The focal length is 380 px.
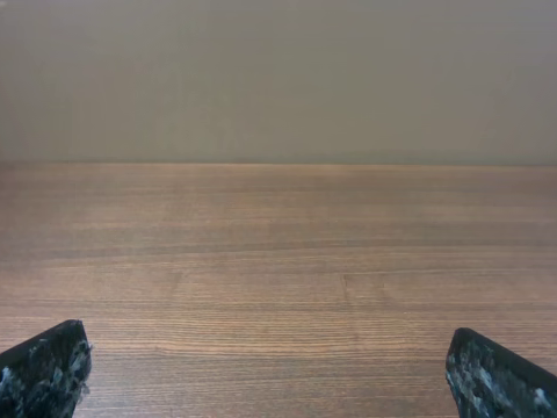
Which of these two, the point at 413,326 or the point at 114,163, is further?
the point at 114,163

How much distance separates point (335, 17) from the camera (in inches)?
20.98

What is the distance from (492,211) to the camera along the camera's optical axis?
1.638 feet

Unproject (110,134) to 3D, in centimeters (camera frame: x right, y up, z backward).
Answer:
(-27.6, 12.3, -61.2)

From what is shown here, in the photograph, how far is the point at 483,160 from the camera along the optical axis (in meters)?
0.65

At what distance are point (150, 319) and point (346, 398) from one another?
0.575 ft

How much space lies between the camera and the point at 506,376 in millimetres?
73

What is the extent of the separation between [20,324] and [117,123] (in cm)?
37.4

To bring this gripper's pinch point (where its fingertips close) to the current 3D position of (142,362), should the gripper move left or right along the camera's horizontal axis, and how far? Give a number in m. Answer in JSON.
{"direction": "left", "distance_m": 0.103}

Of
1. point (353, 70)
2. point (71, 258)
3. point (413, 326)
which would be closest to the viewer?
point (413, 326)

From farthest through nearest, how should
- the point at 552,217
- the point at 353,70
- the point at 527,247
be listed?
the point at 353,70 > the point at 552,217 > the point at 527,247

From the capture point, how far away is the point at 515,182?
1.899ft

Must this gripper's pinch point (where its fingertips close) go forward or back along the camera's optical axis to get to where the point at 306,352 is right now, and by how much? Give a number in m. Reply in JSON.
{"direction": "forward", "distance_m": 0.203}

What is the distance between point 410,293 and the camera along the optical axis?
362mm

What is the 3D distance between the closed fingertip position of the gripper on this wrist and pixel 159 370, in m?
0.22

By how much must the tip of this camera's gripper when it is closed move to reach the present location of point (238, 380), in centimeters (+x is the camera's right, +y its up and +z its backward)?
(-2.7, -9.2, -18.0)

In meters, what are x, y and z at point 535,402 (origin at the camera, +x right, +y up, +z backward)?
(0.045, -0.034, -0.066)

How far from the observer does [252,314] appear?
334 mm

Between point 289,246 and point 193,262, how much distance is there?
0.11m

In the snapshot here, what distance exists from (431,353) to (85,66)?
1.930 ft

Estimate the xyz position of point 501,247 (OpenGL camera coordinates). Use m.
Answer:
(0.254, -0.044, -0.428)

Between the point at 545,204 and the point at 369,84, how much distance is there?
0.987ft

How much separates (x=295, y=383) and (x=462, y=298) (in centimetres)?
18.5

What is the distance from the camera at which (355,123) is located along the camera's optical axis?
61.2cm

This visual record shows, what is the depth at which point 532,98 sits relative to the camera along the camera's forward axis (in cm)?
59.4

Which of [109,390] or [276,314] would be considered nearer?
[109,390]
